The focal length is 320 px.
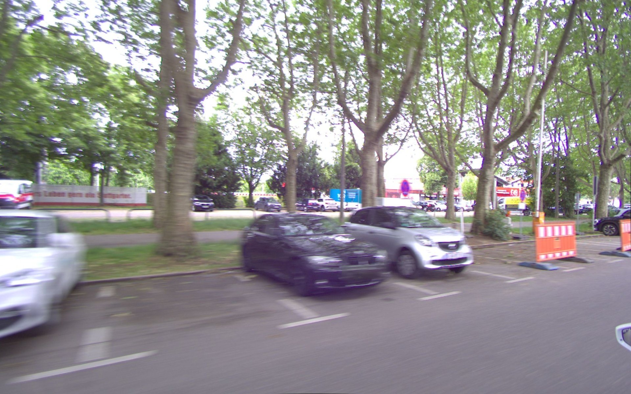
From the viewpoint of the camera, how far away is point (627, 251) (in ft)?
34.3

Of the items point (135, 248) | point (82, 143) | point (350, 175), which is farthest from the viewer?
point (350, 175)

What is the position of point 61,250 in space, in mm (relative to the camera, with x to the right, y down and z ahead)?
(-3971, 764, 5006)

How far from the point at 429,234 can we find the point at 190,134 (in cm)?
674

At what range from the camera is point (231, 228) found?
15.9 m

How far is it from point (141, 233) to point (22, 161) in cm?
2373

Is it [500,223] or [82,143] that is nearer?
[500,223]

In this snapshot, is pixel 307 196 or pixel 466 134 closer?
pixel 466 134

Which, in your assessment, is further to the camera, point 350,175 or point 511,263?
point 350,175

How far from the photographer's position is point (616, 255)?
32.5 feet

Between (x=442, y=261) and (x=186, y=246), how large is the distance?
21.7ft

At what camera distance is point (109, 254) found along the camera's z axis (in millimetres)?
8686

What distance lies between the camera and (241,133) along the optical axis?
125 ft

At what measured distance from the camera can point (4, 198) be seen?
2289 cm

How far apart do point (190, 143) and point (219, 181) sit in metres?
26.8

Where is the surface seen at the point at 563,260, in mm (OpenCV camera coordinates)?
(6728, 1618, 8855)

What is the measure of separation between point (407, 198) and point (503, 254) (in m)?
3.35

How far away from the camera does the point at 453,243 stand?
22.9 ft

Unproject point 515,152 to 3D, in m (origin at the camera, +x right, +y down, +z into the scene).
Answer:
(22.55, -5.12, 36.91)

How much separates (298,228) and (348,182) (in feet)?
122

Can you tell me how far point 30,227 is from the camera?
16.8 ft

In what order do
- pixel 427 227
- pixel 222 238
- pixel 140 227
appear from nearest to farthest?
pixel 427 227 < pixel 222 238 < pixel 140 227

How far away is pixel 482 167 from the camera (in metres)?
15.9
